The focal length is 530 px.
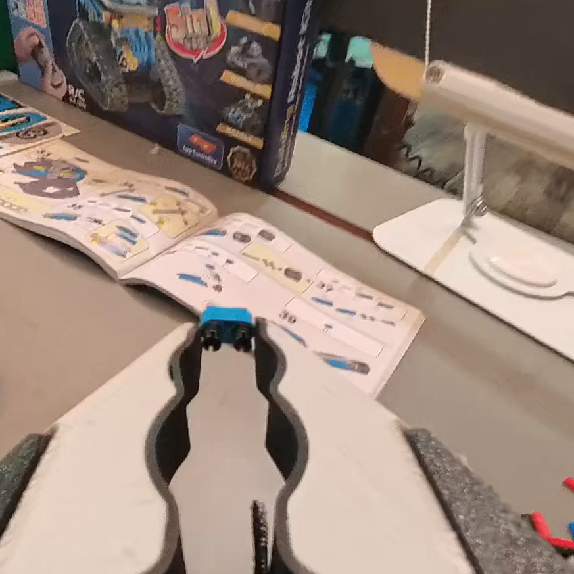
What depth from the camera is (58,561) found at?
0.063m

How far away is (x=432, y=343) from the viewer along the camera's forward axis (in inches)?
14.98

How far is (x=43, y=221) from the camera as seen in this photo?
370 millimetres

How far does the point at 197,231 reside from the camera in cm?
42.6

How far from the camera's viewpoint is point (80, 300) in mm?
329

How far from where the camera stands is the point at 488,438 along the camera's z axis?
0.313 m

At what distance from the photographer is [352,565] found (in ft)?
0.218

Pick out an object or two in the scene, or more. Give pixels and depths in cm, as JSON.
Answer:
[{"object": "small blue brick", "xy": [225, 323], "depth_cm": 14.7}]

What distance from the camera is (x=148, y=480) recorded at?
7.8cm
